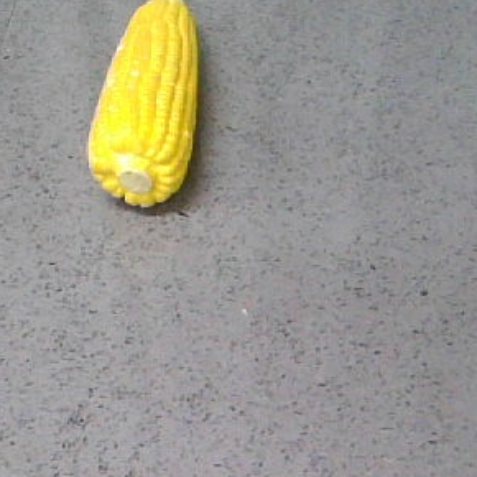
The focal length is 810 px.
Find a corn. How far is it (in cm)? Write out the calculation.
Pixel: (138, 148)
Opposite edges: (103, 87), (196, 108)
Apparent span = sqrt((196 - 103)^2 + (108 - 87)^2) = 95 px
Real span: about 4.9 cm
Distance = focal length * real span / apparent span = 810 * 4.9 / 95 = 41.8 cm
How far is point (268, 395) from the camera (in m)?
0.342
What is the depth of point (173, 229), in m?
0.410
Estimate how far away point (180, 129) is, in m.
0.404
